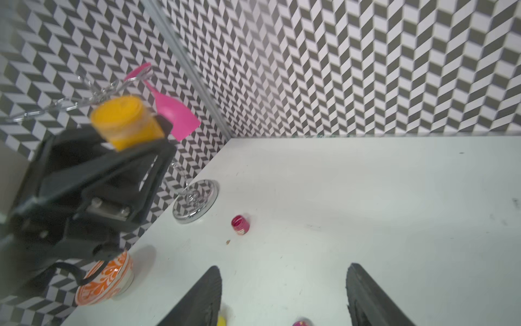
Someone behind the camera is looking at the magenta paint jar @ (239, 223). Which way should they turn their head to see the yellow lid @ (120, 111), left or right?
left
If I want to set a napkin beside the yellow lid on the side facing the magenta paint jar, which side of the yellow lid is that in the image, left or right?
right
Which of the magenta paint jar or the yellow lid could a straight wire from the camera reach only using the longer length?
the magenta paint jar
